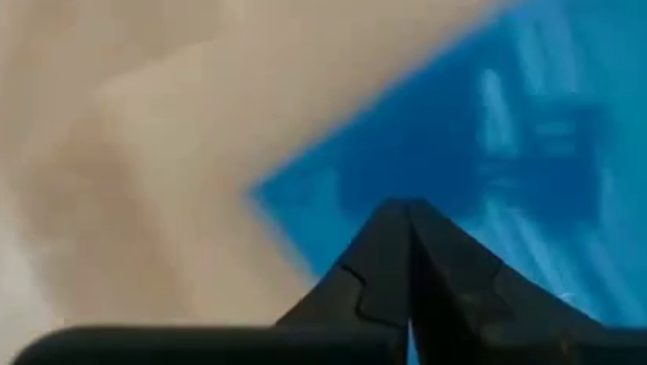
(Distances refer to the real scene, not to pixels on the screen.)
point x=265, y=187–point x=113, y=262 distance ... 2.4 inches.
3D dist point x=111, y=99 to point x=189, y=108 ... 1.0 inches.
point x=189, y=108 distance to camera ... 6.3 inches.
